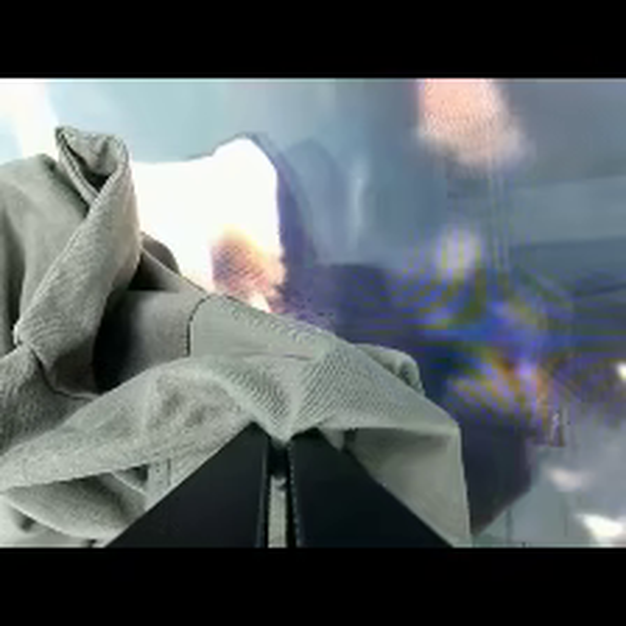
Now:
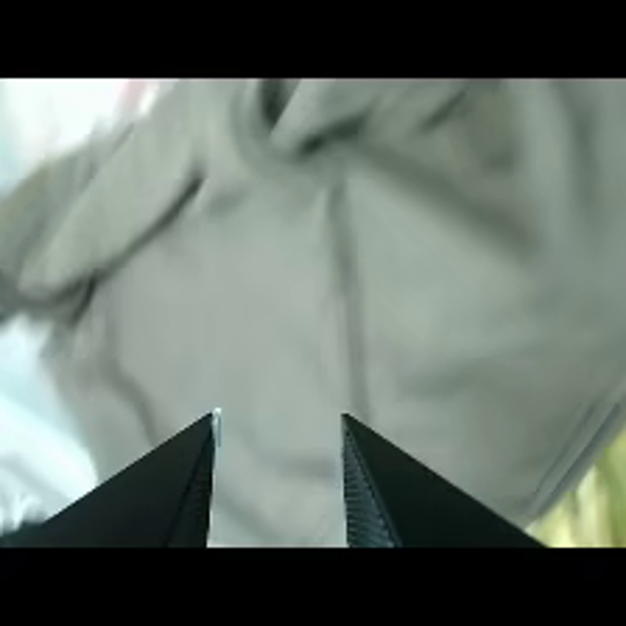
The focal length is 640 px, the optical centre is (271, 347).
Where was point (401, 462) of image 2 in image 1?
on the gripper
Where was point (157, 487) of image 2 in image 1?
on the gripper
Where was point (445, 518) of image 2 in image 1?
on the gripper
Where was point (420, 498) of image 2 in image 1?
on the gripper
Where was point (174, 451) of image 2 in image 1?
on the gripper
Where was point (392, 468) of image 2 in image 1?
on the gripper
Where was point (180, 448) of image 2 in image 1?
on the gripper
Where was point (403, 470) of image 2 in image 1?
on the gripper
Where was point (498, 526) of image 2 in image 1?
on the gripper
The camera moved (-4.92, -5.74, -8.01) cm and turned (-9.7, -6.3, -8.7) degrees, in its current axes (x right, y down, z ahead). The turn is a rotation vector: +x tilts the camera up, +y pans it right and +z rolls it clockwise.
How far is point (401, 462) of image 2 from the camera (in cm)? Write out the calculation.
In image 1: it moves with the camera, so can't triangulate
Depth ~ 15.9 cm
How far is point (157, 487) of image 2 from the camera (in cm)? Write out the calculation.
In image 1: it moves with the camera, so can't triangulate
Depth ~ 14.3 cm
